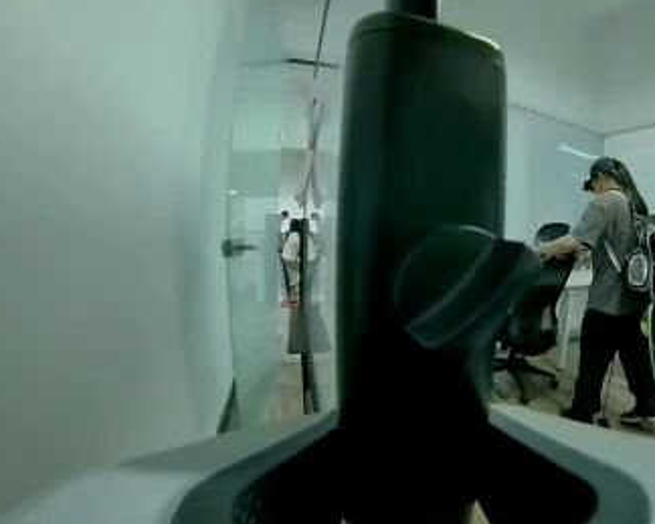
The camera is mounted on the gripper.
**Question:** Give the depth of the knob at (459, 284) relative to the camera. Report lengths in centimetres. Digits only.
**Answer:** 7

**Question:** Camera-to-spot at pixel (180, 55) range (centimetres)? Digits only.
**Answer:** 97

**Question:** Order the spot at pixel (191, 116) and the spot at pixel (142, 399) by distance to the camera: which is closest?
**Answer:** spot at pixel (142, 399)

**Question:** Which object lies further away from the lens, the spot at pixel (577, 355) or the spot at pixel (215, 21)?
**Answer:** spot at pixel (577, 355)

